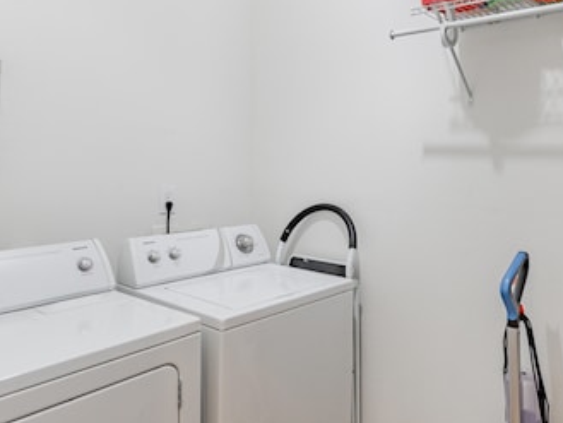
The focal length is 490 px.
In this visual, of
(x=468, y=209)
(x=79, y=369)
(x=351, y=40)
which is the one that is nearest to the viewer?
(x=79, y=369)

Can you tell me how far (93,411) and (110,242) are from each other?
3.10ft

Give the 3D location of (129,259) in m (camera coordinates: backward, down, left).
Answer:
(-1.98, 0.17, 0.56)

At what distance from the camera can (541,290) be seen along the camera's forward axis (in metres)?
1.65

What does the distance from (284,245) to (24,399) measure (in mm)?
1333

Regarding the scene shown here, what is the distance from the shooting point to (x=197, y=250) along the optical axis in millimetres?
2170

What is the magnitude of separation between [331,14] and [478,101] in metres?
0.86

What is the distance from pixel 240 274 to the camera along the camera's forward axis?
2181 mm

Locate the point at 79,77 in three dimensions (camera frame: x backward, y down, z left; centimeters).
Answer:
(-206, -55, 80)

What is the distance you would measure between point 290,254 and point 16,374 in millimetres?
1401

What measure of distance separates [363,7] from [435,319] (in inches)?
53.9

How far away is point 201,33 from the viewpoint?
7.92ft

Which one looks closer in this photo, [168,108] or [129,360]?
[129,360]

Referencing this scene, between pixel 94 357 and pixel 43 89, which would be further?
pixel 43 89

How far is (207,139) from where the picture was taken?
250cm

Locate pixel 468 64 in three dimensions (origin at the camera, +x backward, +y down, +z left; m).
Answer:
(-1.77, -0.57, -0.72)

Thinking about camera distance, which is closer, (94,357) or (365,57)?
(94,357)

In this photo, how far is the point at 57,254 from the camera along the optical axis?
1817mm

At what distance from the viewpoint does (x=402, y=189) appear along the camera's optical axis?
202cm

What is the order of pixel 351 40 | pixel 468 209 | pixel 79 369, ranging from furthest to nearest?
pixel 351 40 > pixel 468 209 > pixel 79 369

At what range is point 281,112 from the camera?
2495 millimetres

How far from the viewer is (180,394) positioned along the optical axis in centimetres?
154

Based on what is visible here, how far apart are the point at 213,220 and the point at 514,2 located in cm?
168
